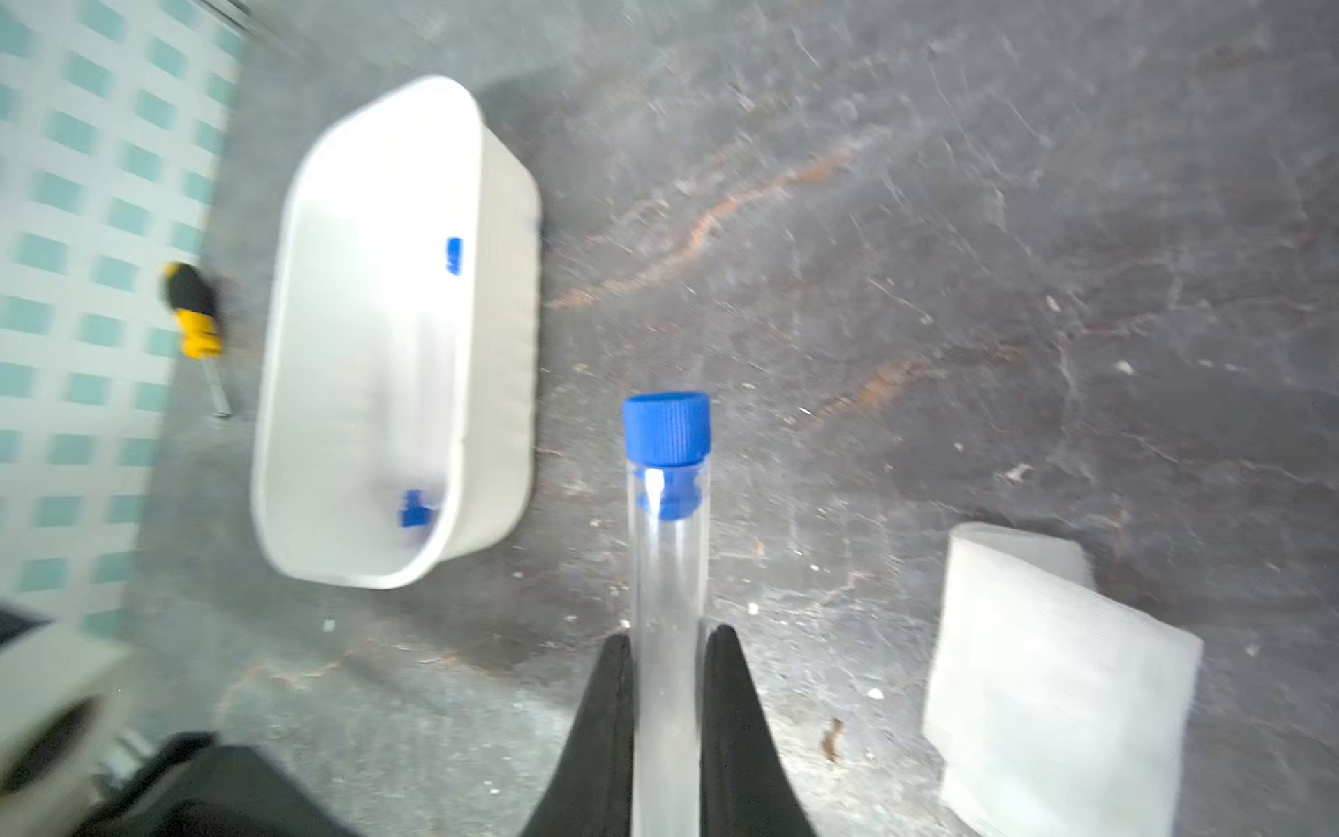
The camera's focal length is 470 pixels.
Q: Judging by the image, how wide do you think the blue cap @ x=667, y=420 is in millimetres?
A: 16
